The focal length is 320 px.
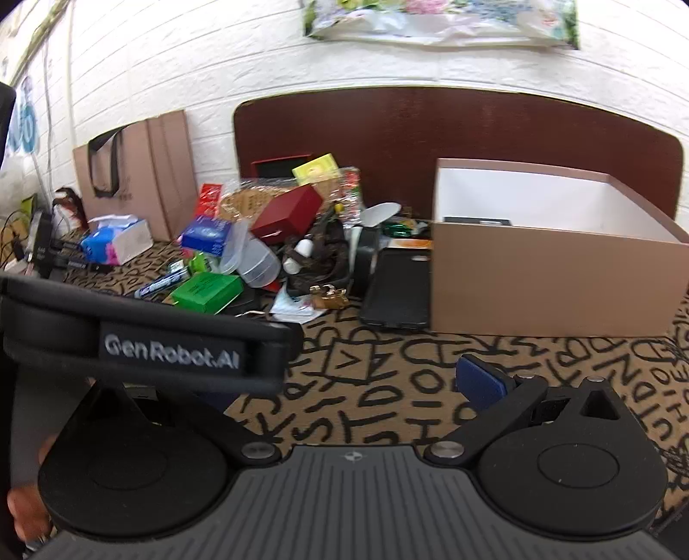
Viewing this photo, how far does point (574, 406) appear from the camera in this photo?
65mm

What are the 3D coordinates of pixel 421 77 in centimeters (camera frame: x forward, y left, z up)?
(44.0, -11.0, 32.5)

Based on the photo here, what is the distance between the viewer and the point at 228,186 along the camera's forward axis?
0.489 metres

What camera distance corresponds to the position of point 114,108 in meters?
0.570

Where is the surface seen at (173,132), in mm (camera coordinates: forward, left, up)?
(526, 362, 294)

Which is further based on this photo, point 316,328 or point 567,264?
point 316,328

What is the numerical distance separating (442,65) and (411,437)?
20.23 inches

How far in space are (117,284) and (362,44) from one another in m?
0.568

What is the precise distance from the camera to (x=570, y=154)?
1.318 ft

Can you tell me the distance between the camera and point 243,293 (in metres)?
0.351

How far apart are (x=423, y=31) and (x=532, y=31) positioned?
17.4 centimetres

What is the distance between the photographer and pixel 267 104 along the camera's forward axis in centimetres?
50.1

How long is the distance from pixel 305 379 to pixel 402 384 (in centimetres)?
8.2

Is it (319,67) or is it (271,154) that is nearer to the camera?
(319,67)

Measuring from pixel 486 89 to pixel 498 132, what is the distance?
7.1cm

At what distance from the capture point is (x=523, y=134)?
414 millimetres

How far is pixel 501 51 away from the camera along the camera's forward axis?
0.381m

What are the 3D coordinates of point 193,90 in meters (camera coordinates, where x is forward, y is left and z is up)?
(0.522, 0.328, 0.388)

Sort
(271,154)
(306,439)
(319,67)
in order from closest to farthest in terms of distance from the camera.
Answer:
(306,439) → (319,67) → (271,154)

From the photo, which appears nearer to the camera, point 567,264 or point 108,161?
point 567,264

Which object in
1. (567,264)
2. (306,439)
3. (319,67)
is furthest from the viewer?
(319,67)

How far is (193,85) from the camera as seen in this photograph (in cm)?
51.6

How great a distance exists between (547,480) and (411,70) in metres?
0.547
